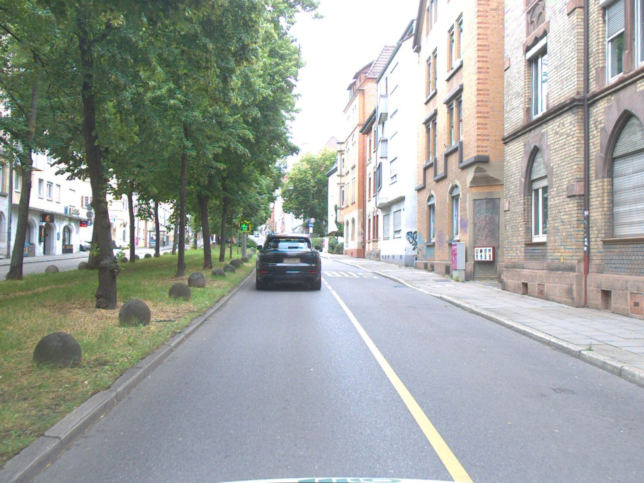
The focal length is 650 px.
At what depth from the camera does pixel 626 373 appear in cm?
813

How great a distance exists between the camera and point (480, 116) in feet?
76.9

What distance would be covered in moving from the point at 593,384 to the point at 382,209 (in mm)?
37497

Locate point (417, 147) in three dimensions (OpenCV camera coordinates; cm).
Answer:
(543, -511, 3694)

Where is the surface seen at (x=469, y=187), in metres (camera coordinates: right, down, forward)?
(5.53, -1.93, 24.43)

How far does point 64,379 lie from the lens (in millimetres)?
6300

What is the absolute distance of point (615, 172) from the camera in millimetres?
14354

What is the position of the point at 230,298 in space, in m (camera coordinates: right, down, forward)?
(-2.28, 1.34, 16.12)

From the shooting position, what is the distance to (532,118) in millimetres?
18578

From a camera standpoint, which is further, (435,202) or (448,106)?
(435,202)

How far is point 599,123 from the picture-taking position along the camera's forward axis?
48.3 feet

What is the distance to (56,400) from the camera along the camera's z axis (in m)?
5.53

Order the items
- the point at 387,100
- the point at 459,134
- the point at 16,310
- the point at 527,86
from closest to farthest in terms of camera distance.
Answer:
1. the point at 16,310
2. the point at 527,86
3. the point at 459,134
4. the point at 387,100

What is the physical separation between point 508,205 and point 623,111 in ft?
21.5

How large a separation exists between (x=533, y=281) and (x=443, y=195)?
11.0 metres

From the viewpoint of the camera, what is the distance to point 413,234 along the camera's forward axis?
36.8m

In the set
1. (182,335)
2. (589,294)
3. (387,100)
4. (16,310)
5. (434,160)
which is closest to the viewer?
(182,335)

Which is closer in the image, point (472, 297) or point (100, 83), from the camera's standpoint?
point (100, 83)

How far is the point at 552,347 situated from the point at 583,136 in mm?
6810

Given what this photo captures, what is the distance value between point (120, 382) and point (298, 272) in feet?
39.6

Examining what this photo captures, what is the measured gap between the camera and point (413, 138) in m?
36.9

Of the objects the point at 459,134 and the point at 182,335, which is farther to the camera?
the point at 459,134

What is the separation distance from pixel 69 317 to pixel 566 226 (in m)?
11.5
